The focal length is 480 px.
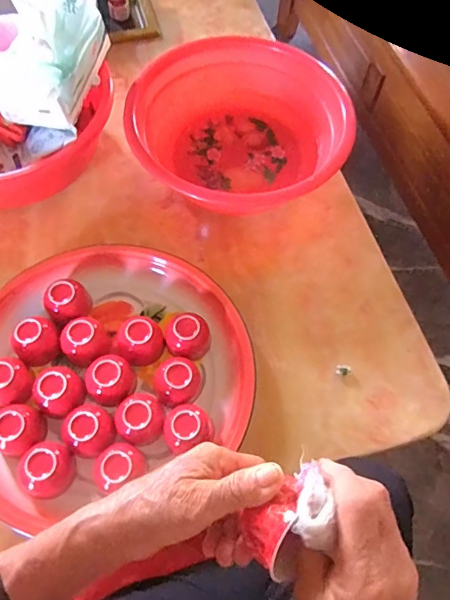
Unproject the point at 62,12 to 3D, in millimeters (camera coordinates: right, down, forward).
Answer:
(-199, -351, 585)

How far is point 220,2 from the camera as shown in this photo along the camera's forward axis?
2.962ft

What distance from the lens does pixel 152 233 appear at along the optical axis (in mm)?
669

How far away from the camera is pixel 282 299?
0.626 m

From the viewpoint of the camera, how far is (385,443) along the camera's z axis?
549mm

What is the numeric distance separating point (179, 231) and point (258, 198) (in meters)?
0.134

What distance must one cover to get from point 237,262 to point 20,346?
29.0cm

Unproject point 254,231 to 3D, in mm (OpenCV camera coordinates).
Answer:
(42, -97, 674)

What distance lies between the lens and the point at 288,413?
560 millimetres

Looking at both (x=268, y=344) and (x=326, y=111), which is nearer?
(x=268, y=344)

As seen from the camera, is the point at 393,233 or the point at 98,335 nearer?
the point at 98,335

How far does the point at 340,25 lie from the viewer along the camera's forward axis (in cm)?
138.0

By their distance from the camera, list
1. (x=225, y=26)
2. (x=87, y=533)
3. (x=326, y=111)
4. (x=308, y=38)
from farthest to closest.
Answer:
1. (x=308, y=38)
2. (x=225, y=26)
3. (x=326, y=111)
4. (x=87, y=533)

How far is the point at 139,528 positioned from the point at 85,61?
1.802ft

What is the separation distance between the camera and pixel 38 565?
0.289m

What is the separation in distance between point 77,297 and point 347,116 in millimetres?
431

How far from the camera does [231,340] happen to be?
580mm

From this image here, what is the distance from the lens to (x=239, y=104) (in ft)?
2.508

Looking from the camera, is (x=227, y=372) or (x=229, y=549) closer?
(x=229, y=549)

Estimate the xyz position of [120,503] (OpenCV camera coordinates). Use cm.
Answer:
(-6.3, 12.3, 29.0)

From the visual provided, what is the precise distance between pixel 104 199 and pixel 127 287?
15.1 cm

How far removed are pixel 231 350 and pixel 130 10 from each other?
679 mm

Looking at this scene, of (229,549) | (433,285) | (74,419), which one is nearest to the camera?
(229,549)
